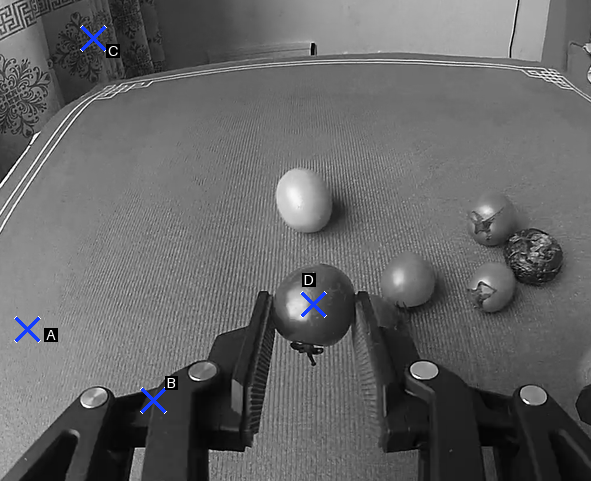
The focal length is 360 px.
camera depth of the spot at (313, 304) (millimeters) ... 109
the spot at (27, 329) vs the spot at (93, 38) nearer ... spot at (27, 329)
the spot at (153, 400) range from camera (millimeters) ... 72
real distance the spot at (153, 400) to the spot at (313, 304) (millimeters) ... 55
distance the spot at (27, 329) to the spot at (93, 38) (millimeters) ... 606
